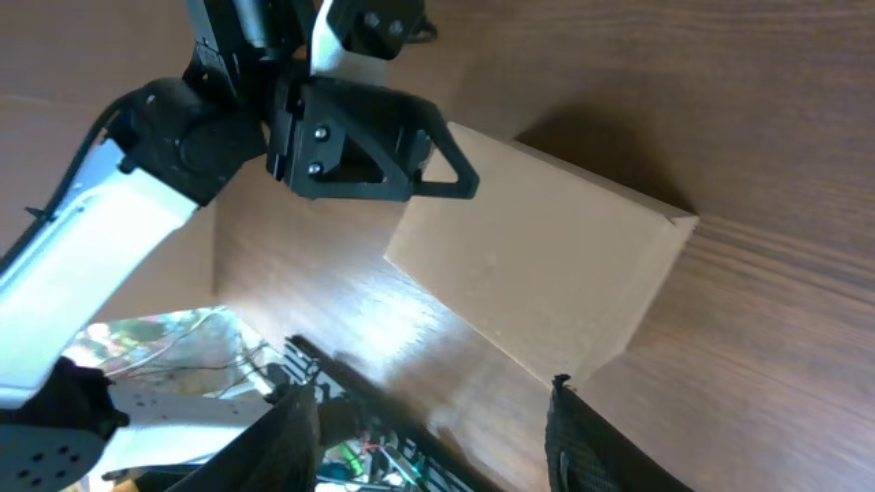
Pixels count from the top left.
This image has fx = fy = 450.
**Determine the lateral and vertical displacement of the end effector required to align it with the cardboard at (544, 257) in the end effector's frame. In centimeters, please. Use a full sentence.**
The sideways and vertical offset from the gripper's axis to the cardboard at (544, 257) is 7.8 centimeters to the right and 6.9 centimeters down.

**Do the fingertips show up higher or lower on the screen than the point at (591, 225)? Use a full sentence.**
In the 2D image, the fingertips appear lower than the point at (591, 225).

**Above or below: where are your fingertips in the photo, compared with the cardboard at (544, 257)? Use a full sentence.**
The fingertips appear below the cardboard at (544, 257) in the photo.

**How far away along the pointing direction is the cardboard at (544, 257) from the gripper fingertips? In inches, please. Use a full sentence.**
The forward offset of the cardboard at (544, 257) from the gripper's fingertips along the tool axis is 8.4 inches.

